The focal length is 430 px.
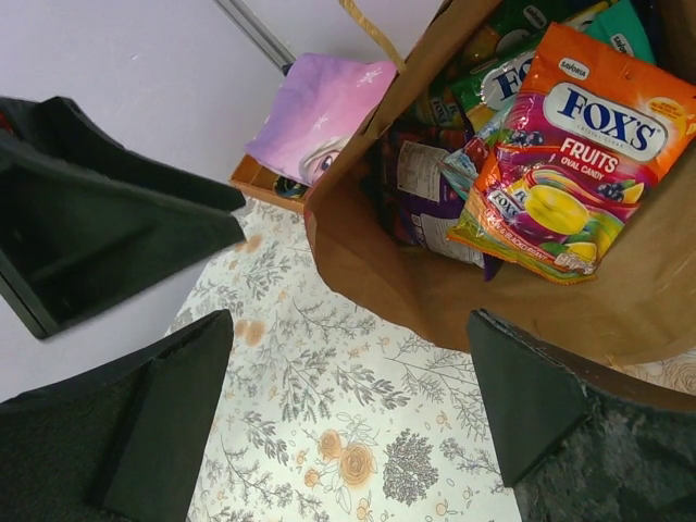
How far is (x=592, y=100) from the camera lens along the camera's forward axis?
0.31 meters

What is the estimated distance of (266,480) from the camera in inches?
18.87

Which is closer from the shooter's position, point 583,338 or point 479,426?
point 583,338

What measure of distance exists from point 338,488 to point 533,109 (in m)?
0.38

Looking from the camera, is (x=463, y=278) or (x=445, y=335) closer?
(x=445, y=335)

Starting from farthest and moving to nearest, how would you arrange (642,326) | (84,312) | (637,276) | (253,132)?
(253,132) → (637,276) → (642,326) → (84,312)

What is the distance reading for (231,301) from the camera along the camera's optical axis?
0.69 metres

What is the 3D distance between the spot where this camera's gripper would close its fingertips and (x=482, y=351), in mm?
45

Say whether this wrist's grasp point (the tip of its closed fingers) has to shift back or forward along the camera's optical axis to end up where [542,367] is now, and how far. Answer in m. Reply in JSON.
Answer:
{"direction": "back", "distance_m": 0.057}

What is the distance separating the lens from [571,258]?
349 mm

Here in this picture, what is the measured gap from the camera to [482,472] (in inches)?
13.64

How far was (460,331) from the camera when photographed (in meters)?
0.33

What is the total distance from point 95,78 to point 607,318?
2.540 feet

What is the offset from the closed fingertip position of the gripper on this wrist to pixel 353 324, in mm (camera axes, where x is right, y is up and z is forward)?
(3, -51, 359)

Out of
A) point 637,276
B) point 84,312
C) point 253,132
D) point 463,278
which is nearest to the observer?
point 84,312

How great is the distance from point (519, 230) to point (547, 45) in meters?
0.14

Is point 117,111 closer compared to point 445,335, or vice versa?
point 445,335

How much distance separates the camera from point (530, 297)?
0.36 meters

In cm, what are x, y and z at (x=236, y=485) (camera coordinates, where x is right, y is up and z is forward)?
(-13.7, -26.1, 50.3)

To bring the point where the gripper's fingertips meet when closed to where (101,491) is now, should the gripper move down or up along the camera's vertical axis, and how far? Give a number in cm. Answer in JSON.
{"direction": "down", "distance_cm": 2.1}

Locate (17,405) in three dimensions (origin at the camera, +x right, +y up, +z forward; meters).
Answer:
(-0.053, -0.022, 0.067)

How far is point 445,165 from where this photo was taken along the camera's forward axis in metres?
0.36

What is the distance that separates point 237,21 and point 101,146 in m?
0.67

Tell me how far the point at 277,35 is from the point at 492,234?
0.67 meters

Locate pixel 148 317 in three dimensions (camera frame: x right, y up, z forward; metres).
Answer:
(-0.392, -0.098, 0.818)

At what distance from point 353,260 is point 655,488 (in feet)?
0.83

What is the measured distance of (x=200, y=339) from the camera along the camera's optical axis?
0.389ft
